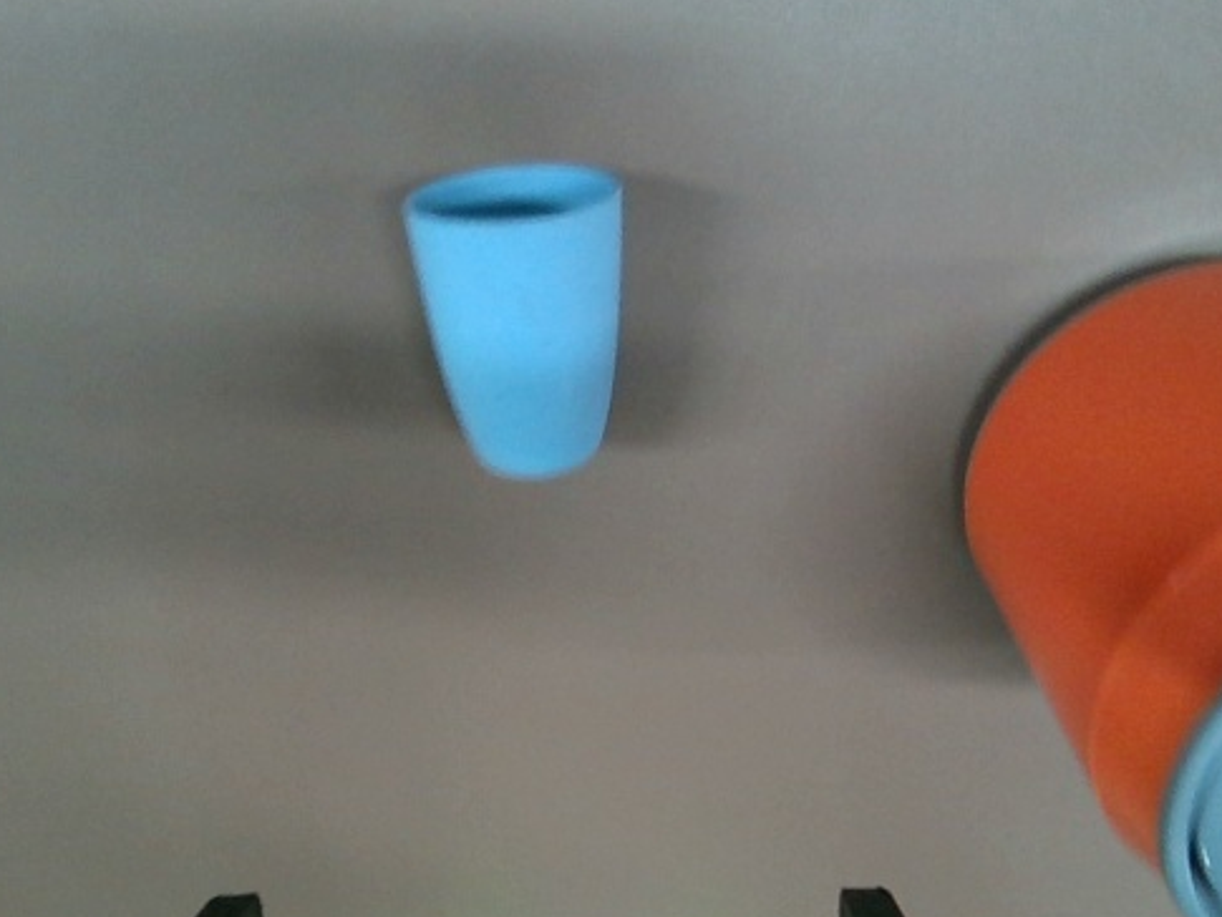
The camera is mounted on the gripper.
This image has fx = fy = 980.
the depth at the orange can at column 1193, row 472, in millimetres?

around 281 millimetres

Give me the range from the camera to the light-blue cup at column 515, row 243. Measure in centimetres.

around 32.6 centimetres

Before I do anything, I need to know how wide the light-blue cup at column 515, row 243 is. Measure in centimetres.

around 6.9 centimetres

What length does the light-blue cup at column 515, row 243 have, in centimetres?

around 11.9 centimetres

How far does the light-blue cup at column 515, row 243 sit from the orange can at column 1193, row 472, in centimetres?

around 22.1 centimetres

